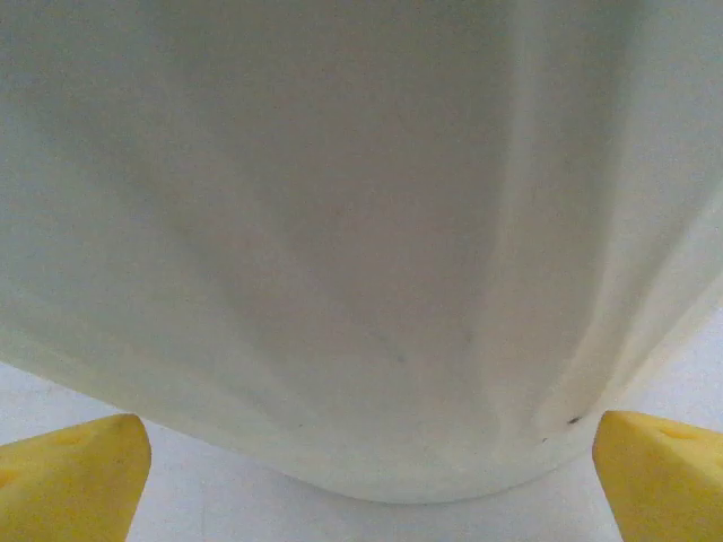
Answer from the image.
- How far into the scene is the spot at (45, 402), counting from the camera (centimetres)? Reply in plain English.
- The spot at (45, 402) lies at roughly 21.8 cm from the camera.
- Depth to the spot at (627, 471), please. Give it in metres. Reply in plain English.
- The distance between the lens and the spot at (627, 471) is 0.082 m.
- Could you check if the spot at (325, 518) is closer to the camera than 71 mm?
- Nope
